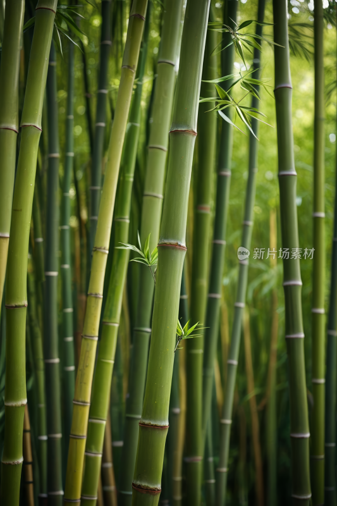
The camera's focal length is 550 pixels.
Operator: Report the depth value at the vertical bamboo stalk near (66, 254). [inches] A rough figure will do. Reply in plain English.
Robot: Along the camera's viewing axis, the vertical bamboo stalk near (66, 254) is 98 inches out.
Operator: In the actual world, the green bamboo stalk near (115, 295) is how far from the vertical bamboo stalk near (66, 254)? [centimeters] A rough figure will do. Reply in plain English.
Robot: A straight line from the green bamboo stalk near (115, 295) to the vertical bamboo stalk near (66, 254) would be 53 centimeters long.
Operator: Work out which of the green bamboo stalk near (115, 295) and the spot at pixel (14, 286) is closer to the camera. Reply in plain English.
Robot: The nearer to the camera, of the green bamboo stalk near (115, 295) and the spot at pixel (14, 286), is the spot at pixel (14, 286).
